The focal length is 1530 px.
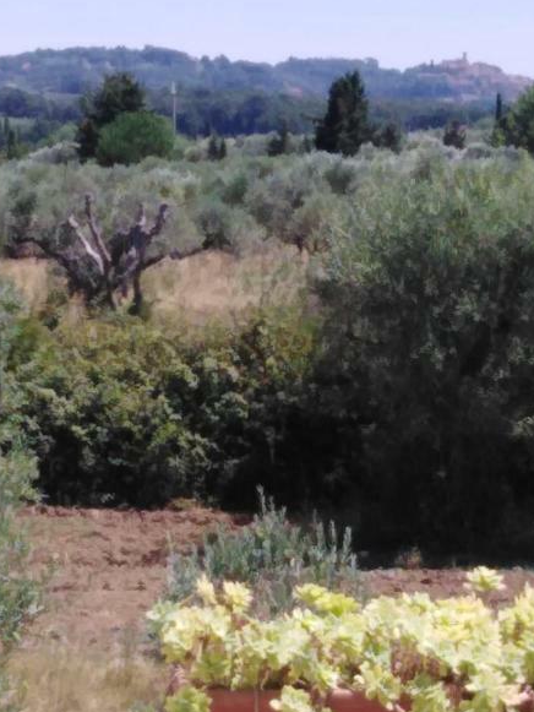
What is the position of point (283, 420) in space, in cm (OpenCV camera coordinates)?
(17, 68, 1607)

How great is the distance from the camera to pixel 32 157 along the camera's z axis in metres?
49.2

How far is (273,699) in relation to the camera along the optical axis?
2.63m

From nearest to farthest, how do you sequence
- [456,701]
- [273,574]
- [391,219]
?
[456,701]
[273,574]
[391,219]

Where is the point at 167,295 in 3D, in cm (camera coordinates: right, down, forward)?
(-154, -93, 2382)

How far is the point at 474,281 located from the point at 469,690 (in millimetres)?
11672

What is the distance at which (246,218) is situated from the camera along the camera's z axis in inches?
1175

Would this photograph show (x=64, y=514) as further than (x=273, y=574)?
Yes

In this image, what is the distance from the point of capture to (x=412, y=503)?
15277mm

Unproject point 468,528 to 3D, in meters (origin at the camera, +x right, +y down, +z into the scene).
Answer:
(1.98, 1.70, 15.06)

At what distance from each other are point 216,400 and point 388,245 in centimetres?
286

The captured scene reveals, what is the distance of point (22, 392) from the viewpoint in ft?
50.3

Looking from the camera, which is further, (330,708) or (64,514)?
(64,514)

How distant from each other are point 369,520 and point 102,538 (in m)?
2.77

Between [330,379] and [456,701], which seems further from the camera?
[330,379]

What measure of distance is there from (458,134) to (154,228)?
103 feet

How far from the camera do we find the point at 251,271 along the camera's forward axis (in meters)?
21.4

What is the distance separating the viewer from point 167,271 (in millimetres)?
25980

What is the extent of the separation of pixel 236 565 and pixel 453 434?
5018 mm

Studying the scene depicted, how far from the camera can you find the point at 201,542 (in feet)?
45.7

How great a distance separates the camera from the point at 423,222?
14145mm

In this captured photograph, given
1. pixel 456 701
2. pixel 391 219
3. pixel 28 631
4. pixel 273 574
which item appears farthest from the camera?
pixel 391 219

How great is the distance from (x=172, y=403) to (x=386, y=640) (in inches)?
527
